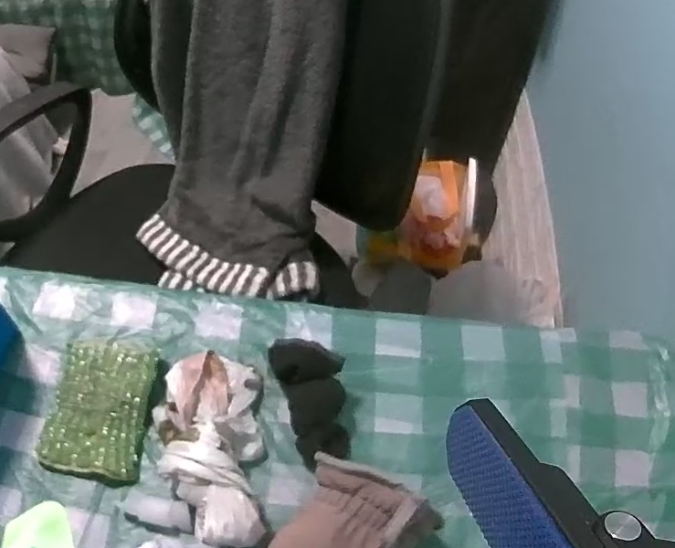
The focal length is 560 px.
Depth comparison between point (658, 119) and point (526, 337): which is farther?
Point (658, 119)

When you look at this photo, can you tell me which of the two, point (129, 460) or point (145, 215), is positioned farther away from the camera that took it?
Point (145, 215)

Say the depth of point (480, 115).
114.1 centimetres

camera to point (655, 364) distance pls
43.5 centimetres

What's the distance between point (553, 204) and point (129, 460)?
78.1 centimetres

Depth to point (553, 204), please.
89.8 centimetres

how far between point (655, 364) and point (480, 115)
81.5 centimetres

